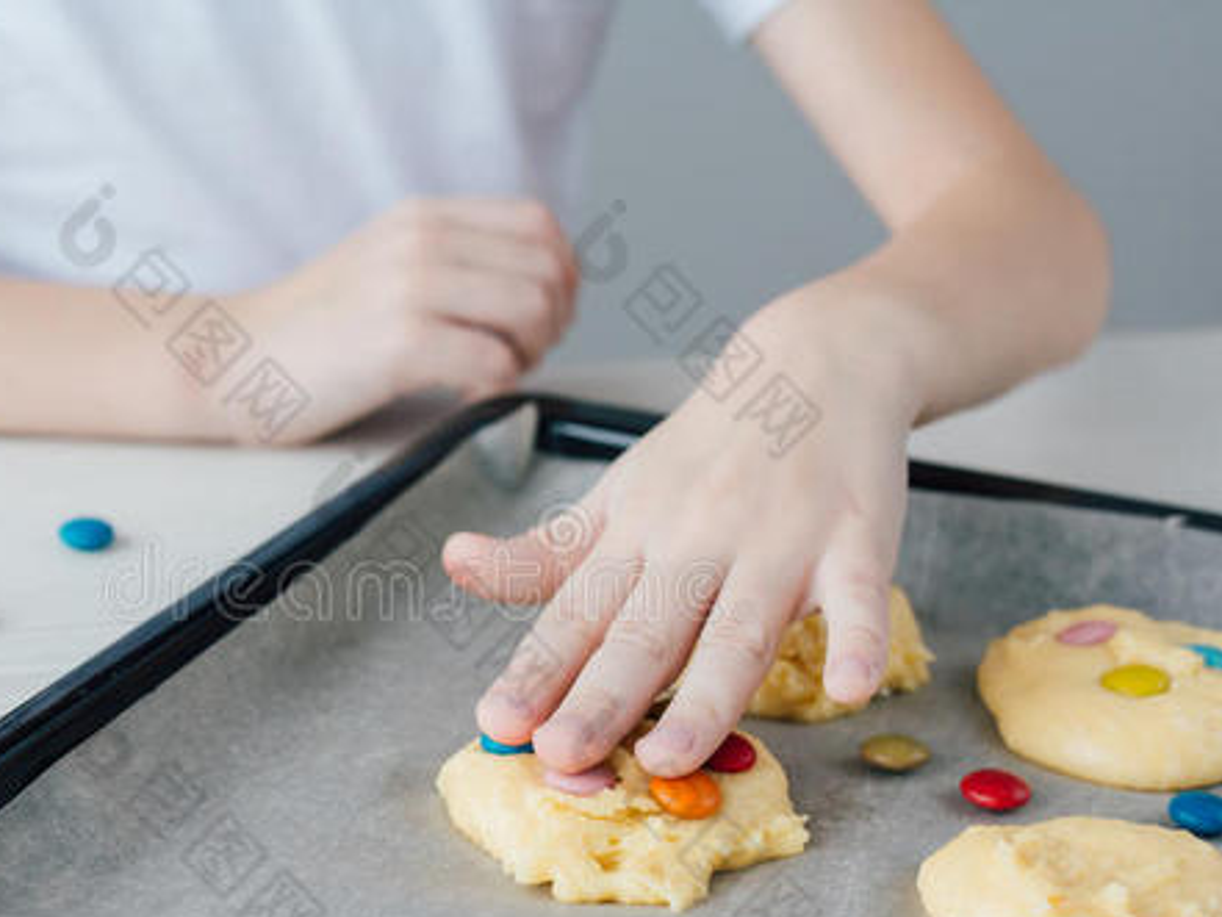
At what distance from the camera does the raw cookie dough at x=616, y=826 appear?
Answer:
About 48.9 cm from the camera.
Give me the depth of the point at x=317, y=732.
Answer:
Roughly 53.0 cm.
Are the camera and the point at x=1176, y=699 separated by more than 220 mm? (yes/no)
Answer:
yes
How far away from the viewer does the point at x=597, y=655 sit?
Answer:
50.5 cm, roughly.
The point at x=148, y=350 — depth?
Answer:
Roughly 65.6 cm from the viewpoint.
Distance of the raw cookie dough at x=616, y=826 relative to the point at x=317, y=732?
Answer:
The distance is about 7.7 cm.
